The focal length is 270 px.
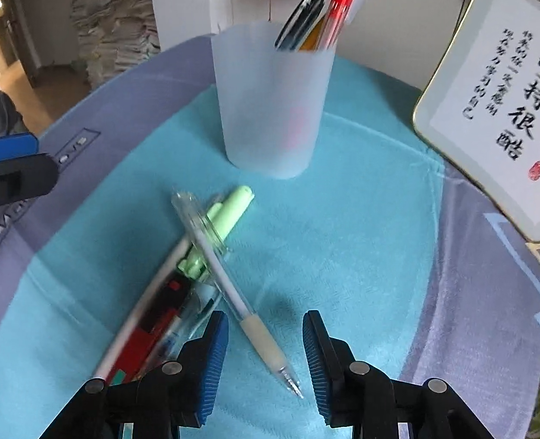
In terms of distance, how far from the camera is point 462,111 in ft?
0.623

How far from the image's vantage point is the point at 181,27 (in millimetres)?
582

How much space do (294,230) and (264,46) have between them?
0.424ft

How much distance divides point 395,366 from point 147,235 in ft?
0.559

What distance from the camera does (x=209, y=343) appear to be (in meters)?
0.088

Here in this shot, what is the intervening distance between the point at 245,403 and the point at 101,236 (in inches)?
5.57

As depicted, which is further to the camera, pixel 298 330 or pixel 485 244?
pixel 485 244

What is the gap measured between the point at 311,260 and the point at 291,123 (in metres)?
0.082

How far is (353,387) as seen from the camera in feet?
0.210

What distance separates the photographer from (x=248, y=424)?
0.100 meters

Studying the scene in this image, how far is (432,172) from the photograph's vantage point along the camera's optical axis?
0.202m

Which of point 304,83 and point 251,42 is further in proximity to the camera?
point 251,42

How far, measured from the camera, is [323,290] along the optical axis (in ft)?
0.469

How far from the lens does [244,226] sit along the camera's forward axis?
16.5cm

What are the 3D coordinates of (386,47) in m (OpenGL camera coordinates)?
(0.242, 0.370, -0.435)

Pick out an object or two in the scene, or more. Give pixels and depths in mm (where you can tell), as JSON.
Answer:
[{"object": "pale green highlighter", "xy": [226, 214], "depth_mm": 156}, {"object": "white pen", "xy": [140, 304], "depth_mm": 127}, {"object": "clear gel pen", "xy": [235, 296]}, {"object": "frosted plastic cup", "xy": [273, 97], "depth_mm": 134}]

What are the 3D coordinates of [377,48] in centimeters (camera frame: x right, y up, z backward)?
(22.7, 37.2, -44.8)

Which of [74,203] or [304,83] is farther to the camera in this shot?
[74,203]
